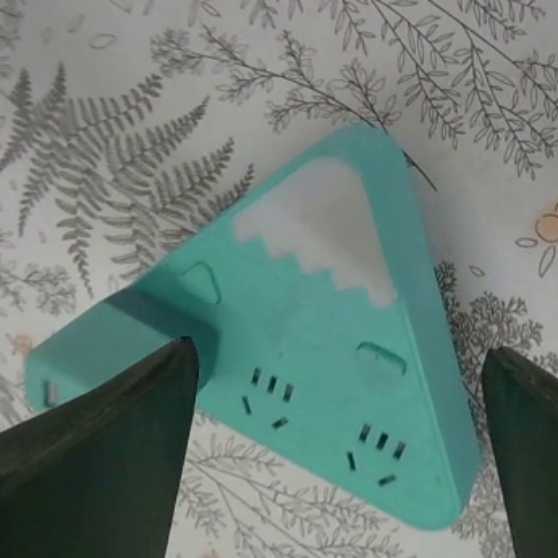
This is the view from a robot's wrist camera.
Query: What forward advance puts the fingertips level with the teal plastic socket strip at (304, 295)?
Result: About 43 millimetres
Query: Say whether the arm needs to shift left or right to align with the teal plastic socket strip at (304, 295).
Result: Left
